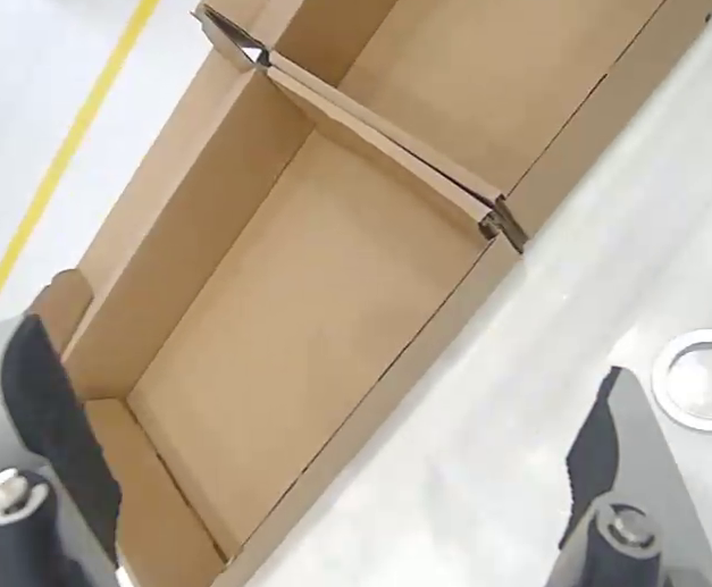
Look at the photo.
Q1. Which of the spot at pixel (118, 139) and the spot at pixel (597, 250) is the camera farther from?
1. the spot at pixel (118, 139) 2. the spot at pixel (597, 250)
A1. 1. the spot at pixel (118, 139)

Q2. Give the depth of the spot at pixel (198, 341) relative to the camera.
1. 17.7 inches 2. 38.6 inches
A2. 1. 17.7 inches

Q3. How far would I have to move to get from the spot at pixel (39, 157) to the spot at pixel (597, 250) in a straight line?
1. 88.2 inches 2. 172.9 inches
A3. 1. 88.2 inches

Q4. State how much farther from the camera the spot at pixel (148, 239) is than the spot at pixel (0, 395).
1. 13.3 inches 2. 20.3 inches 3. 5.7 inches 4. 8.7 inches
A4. 1. 13.3 inches

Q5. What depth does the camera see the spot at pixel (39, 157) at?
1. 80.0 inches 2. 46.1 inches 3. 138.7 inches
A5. 1. 80.0 inches

